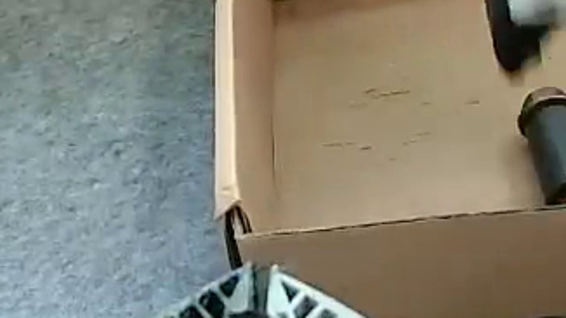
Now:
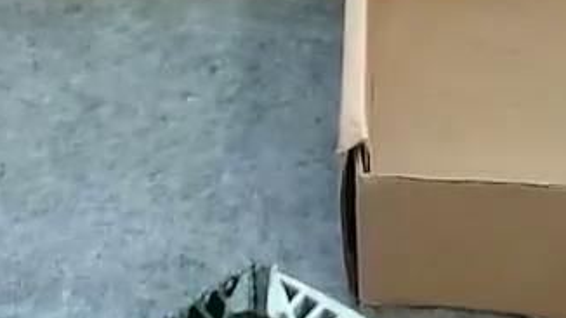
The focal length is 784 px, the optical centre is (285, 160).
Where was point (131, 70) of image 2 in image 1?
[36, 166]
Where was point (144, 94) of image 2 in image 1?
[52, 187]
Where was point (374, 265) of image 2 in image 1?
out of view
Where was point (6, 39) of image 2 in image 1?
out of view
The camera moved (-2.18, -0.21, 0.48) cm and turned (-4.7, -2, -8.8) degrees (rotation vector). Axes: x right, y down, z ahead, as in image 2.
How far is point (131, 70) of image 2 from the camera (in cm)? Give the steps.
In image 1: (36, 166)
Lens distortion: small
With the camera's turn undone = (36, 166) rotated by (4.7, 2, 8.8) degrees = (72, 66)
Parallax in x = 72 - 131 = -59 px
Pixels from centre = 72 - 285 = -213 px
Depth = (focal length · move right - pixels from centre · move ahead) / parallax = (784 · (-2.18) - (-213) · 0.48) / (-59) = (-1709.12 - (-102.24)) / (-59) = -1606.88 / (-59) = 27.2 cm
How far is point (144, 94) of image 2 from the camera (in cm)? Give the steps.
In image 1: (52, 187)
Lens distortion: small
With the camera's turn undone = (52, 187) rotated by (4.7, 2, 8.8) degrees = (84, 89)
Parallax in x = 84 - 144 = -60 px
Pixels from centre = 84 - 285 = -201 px
Depth = (focal length · move right - pixels from centre · move ahead) / parallax = (784 · (-2.18) - (-201) · 0.48) / (-60) = (-1709.12 - (-96.48)) / (-60) = -1612.64 / (-60) = 26.9 cm
